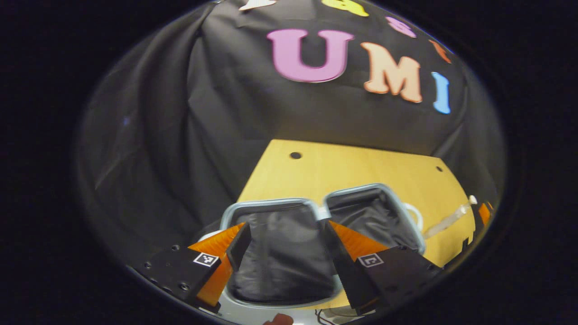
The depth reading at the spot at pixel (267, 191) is 0.44 m.
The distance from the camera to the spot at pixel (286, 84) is 0.48 m.
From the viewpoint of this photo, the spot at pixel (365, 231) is 0.29 m away.
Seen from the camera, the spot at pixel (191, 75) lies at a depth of 0.43 m.
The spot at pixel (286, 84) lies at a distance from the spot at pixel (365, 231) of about 0.61 m.
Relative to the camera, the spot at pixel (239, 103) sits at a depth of 0.56 m.
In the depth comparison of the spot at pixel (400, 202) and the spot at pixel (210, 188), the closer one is the spot at pixel (400, 202).
